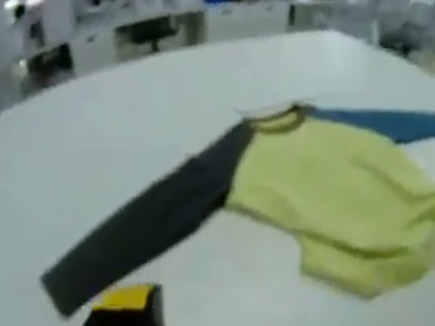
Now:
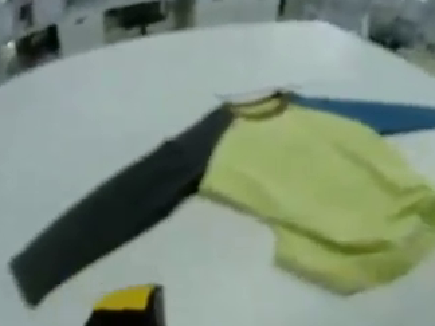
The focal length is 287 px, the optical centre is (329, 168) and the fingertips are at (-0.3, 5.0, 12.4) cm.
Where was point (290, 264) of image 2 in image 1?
[316, 272]
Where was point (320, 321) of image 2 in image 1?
[339, 325]
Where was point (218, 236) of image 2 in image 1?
[245, 248]
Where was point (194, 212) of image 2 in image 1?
[220, 226]
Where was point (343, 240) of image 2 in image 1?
[361, 246]
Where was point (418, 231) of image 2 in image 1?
[433, 237]
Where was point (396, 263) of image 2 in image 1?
[413, 267]
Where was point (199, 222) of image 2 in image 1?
[225, 235]
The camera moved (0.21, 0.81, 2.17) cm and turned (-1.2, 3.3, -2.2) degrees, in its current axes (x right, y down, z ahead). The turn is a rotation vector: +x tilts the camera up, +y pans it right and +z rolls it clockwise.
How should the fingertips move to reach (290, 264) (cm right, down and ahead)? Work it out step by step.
Match in image 1: (316, 272)
Lens distortion: small
Without the rotation = (316, 272) rotated by (1.2, -3.3, 2.2) degrees = (296, 265)
Disparity in x = 296 - 290 = 6 px, too small to triangulate
Depth ≈ 29.7 cm
Right of the camera ≈ -4.3 cm
Down from the camera ≈ 10.4 cm
From the fingertips = (right, down, depth) - fingertips = (-4.3, 10.4, 29.7) - (-0.3, 5.0, 12.4) = (-4.0, 5.4, 17.3) cm
If I closed now, would that point be between the fingertips? no
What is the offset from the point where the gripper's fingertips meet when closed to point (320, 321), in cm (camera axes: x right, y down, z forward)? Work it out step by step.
Match in image 1: (339, 325)
Lens distortion: too large to triangulate
Depth ≈ 25.6 cm
Right of the camera ≈ -0.9 cm
Down from the camera ≈ 15.2 cm
From the fingertips = (right, down, depth) - fingertips = (-0.9, 15.2, 25.6) - (-0.3, 5.0, 12.4) = (-0.6, 10.2, 13.2) cm
If I closed now, would that point be between the fingertips? no
